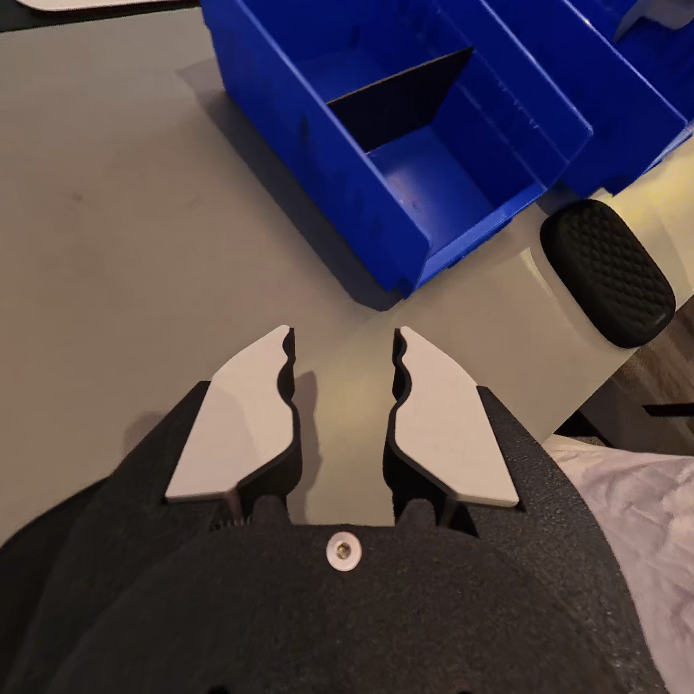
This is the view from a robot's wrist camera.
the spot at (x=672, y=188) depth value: 17.4in
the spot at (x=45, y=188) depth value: 9.2in
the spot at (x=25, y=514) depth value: 7.3in
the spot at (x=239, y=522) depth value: 2.6in
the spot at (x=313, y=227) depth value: 11.2in
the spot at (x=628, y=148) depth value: 11.3in
